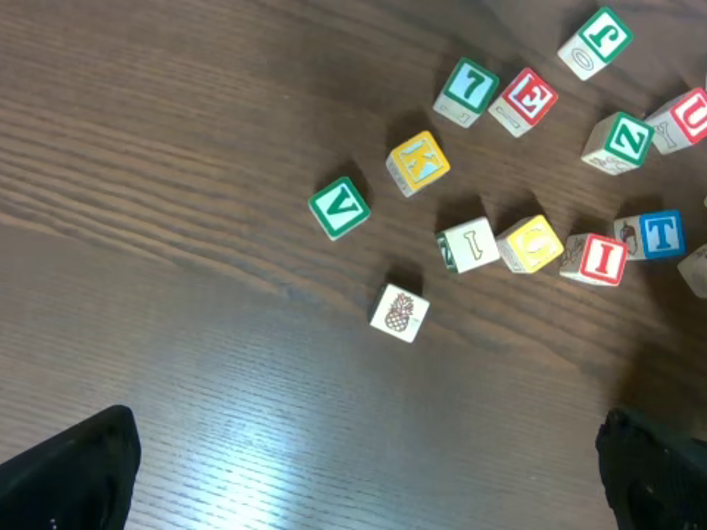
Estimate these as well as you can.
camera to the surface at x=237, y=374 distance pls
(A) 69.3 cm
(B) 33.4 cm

B

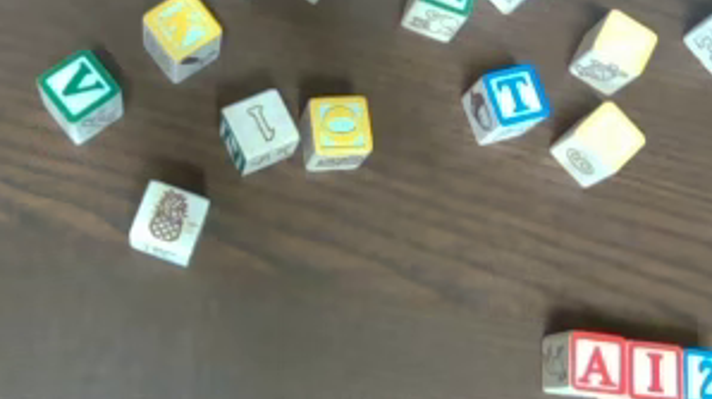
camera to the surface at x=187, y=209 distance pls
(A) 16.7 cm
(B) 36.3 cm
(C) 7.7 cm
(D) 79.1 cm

B

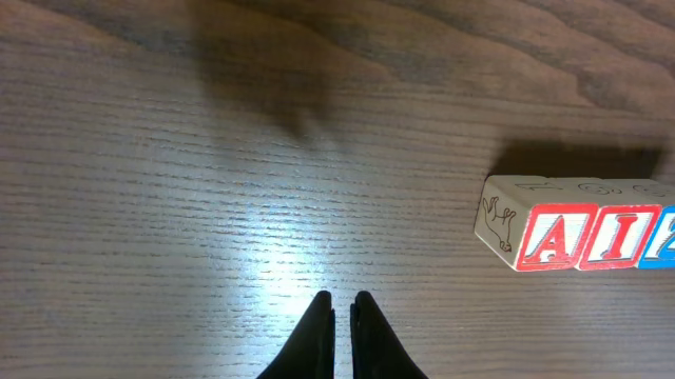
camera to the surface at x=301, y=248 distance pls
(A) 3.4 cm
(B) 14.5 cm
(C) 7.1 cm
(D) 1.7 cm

B

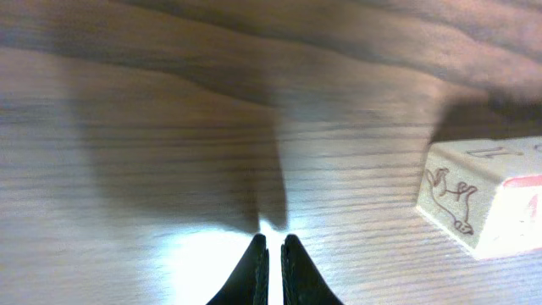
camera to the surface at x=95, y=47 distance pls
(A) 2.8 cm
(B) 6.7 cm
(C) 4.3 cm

B

